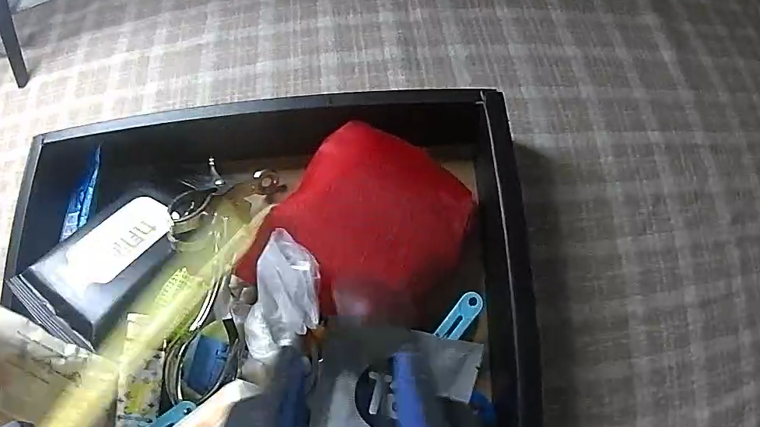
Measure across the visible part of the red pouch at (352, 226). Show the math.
True size ≈ 8.9 cm
Opposite edges: (294, 190), (439, 280)
Size in pixels = √((439 - 294)² + (280 - 190)²) = 171 px
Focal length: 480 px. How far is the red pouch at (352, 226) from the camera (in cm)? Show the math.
Depth = focal length × true size / size in pixels = 480 × 8.9 / 171 = 25.0 cm
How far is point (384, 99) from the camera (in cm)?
26.3
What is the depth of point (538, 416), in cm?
20.2
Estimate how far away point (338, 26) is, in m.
0.34
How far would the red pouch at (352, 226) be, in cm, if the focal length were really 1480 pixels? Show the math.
Depth = focal length × true size / size in pixels = 1480 × 8.9 / 171 = 77.0 cm
